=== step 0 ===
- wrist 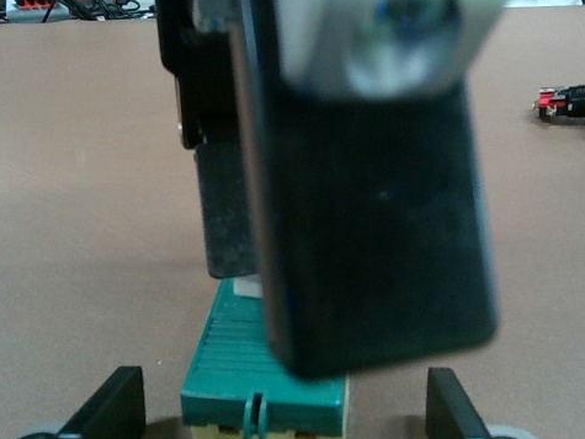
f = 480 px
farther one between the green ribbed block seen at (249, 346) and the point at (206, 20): green ribbed block seen at (249, 346)
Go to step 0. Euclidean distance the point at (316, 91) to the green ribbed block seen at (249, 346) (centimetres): 9
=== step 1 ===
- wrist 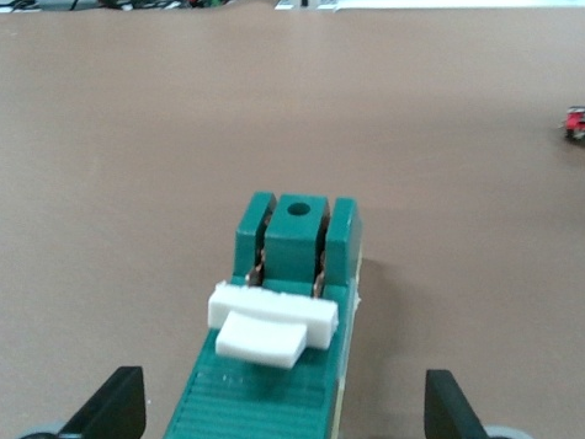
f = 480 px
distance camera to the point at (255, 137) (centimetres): 34
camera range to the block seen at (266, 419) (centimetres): 13
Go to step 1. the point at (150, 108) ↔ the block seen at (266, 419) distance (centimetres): 31
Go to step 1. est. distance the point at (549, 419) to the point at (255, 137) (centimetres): 25
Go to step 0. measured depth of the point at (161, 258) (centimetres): 22
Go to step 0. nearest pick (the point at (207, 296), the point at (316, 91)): point at (316, 91)
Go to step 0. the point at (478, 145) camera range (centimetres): 30
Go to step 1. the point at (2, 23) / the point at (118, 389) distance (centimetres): 71
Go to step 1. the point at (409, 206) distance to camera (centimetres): 26
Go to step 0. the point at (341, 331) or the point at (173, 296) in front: point at (341, 331)
